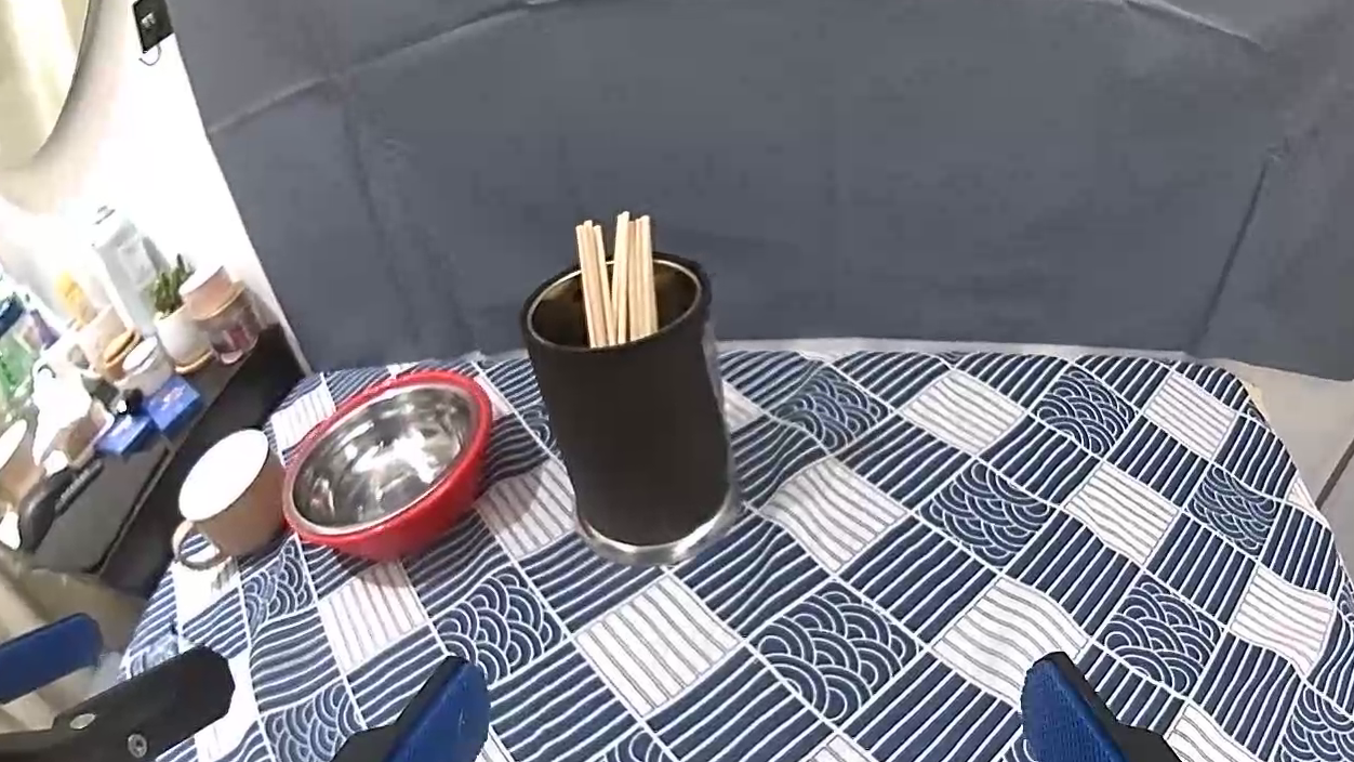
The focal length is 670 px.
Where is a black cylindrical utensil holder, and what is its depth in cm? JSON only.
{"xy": [637, 412], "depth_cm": 34.9}
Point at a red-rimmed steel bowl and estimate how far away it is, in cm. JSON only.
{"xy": [390, 471], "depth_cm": 47.8}
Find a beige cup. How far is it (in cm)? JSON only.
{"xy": [228, 500], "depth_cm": 40.5}
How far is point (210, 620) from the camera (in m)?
0.40
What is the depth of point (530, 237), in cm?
51.2
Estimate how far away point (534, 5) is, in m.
0.37
